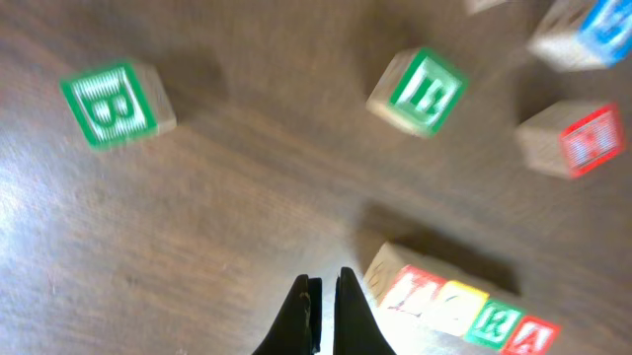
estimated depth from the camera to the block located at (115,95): 13.2 cm
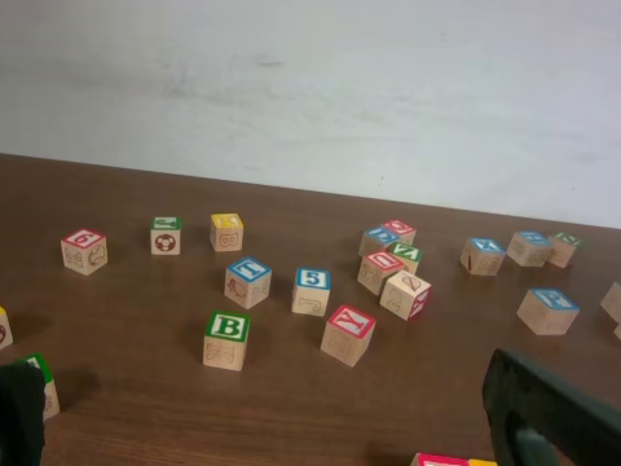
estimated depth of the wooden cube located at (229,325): 31.5 cm
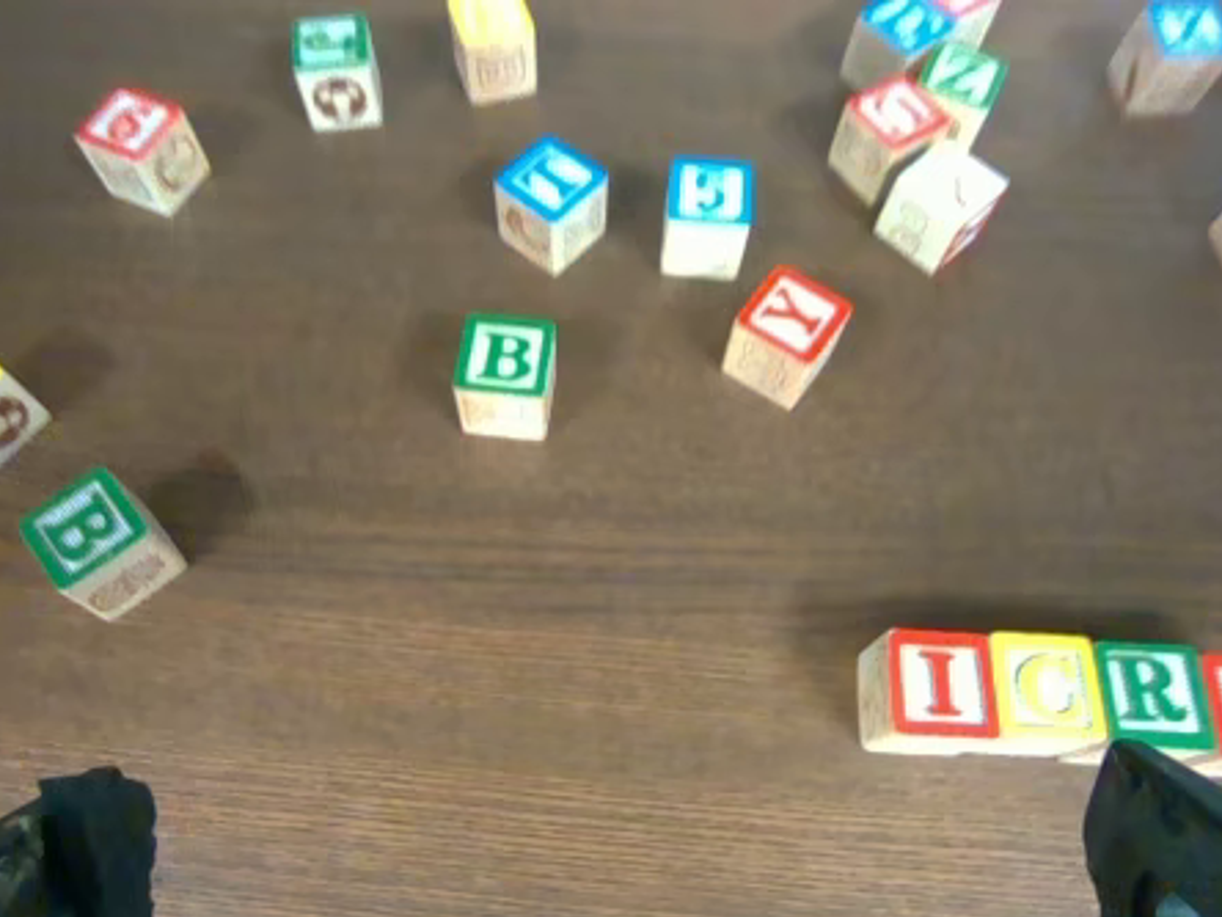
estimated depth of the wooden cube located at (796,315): 30.4 cm
